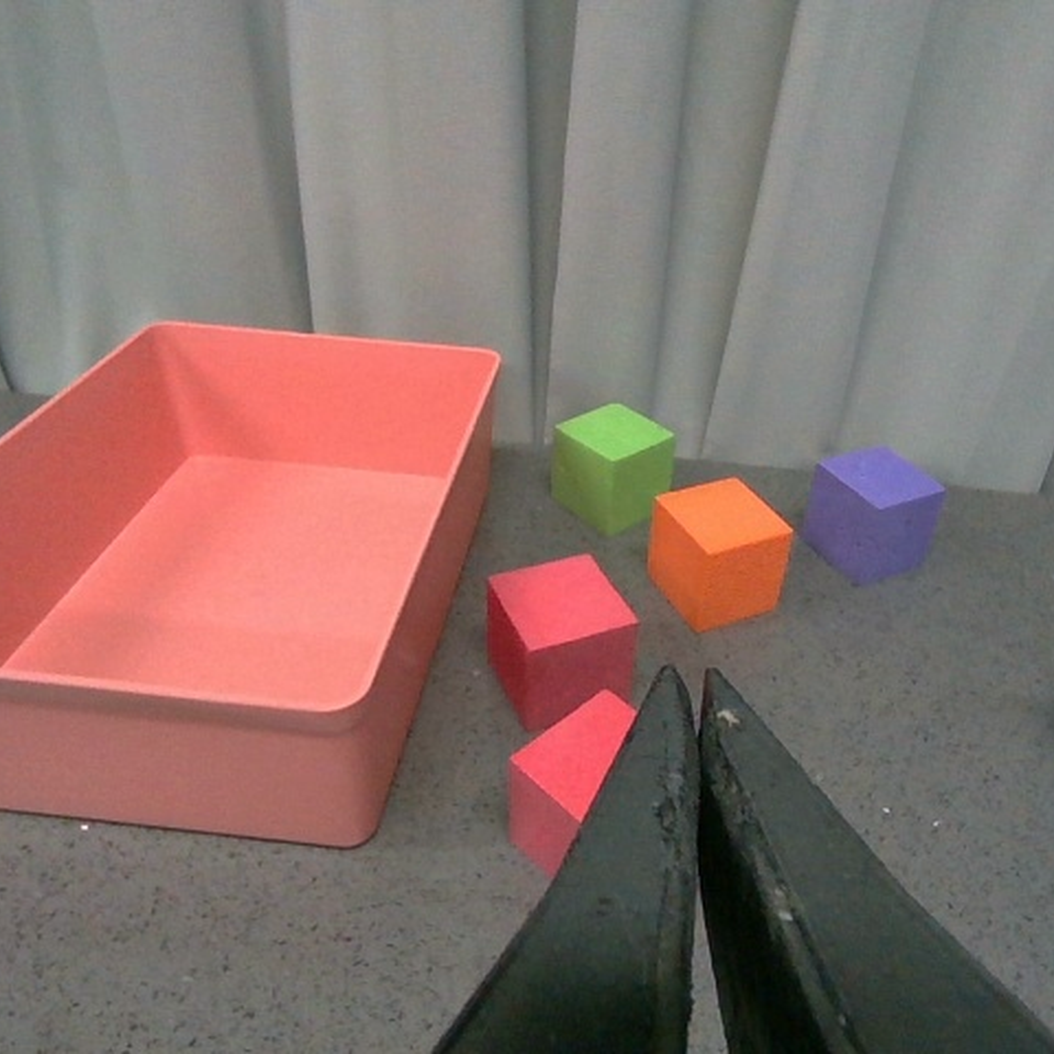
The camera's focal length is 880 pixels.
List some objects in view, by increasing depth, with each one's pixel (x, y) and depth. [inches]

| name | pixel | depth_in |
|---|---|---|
| red cube | [556, 778] | 14.0 |
| red cube | [561, 635] | 16.7 |
| orange cube | [719, 554] | 19.3 |
| purple cube | [870, 514] | 21.5 |
| green cube | [609, 466] | 22.6 |

